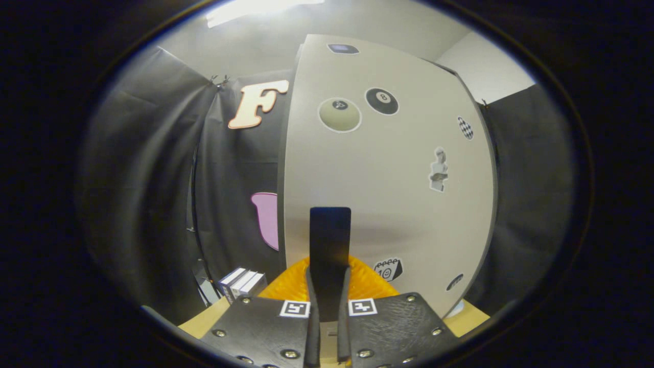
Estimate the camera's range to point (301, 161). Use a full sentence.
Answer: From the viewpoint of this photo, point (301, 161) is 15.5 centimetres away.
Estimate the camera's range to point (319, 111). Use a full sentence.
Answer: From the viewpoint of this photo, point (319, 111) is 16.2 centimetres away.
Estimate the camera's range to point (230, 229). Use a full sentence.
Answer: From the viewpoint of this photo, point (230, 229) is 61.0 centimetres away.
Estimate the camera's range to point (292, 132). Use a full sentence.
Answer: From the viewpoint of this photo, point (292, 132) is 15.4 centimetres away.
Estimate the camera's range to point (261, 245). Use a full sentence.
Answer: From the viewpoint of this photo, point (261, 245) is 62.3 centimetres away.
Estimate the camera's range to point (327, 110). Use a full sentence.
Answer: From the viewpoint of this photo, point (327, 110) is 16.3 centimetres away.
